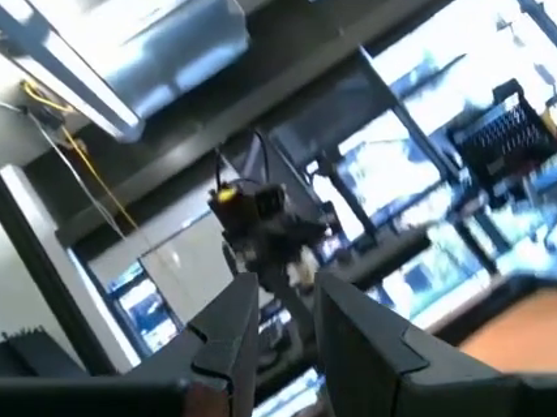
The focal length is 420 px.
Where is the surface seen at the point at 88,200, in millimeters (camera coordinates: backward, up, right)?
(-3439, 71, -1599)

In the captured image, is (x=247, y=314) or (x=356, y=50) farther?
(x=356, y=50)

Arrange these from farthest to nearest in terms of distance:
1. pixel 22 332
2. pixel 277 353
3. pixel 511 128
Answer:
1. pixel 22 332
2. pixel 511 128
3. pixel 277 353

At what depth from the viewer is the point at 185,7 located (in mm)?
2651

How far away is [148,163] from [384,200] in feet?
6.472

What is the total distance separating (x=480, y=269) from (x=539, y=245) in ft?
1.827

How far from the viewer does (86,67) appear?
6.621 feet

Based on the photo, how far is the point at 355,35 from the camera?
11.848ft

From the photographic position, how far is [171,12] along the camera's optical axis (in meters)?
2.611

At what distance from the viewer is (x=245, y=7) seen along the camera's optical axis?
11.448 feet

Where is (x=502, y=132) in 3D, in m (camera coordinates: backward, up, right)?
(-2.354, 0.409, 1.199)

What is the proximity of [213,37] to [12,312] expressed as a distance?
247.6 centimetres

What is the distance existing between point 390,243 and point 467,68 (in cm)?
293.7

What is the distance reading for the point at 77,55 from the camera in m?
1.924

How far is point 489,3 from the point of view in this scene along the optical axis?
3724mm

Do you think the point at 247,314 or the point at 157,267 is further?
the point at 157,267

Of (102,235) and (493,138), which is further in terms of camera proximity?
(102,235)

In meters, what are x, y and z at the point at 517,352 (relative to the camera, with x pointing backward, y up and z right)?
(-0.620, -0.206, 0.339)

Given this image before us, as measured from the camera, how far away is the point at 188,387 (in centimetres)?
3.4

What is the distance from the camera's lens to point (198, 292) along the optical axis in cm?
331.5

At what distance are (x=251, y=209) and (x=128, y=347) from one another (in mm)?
3188

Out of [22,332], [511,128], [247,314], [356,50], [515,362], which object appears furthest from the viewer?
[356,50]

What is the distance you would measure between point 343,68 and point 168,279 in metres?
2.276
